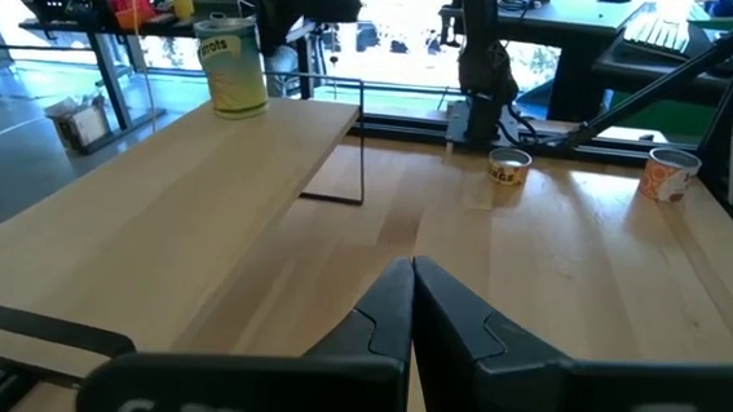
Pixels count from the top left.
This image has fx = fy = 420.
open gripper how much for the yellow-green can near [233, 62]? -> The yellow-green can near [233, 62]: about 6.1 centimetres.
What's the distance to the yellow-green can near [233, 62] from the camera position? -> Depth: 46.1 centimetres.
